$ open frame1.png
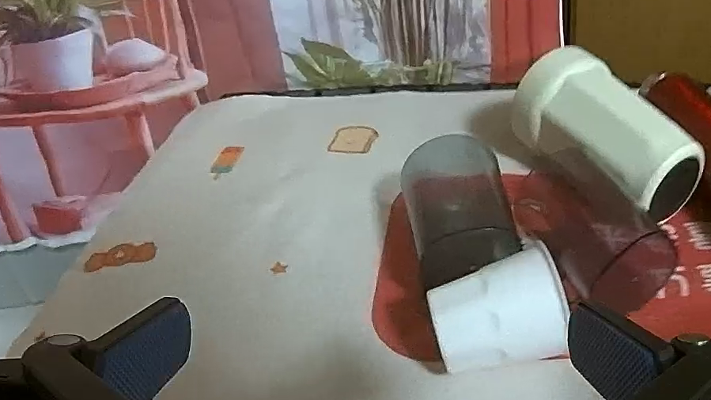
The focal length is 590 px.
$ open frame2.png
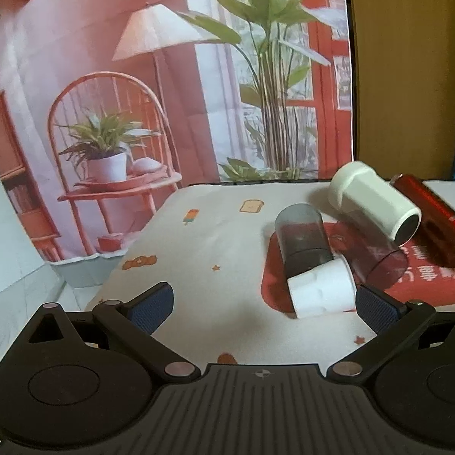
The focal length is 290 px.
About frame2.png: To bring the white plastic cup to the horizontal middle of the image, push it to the left.
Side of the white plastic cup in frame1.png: right.
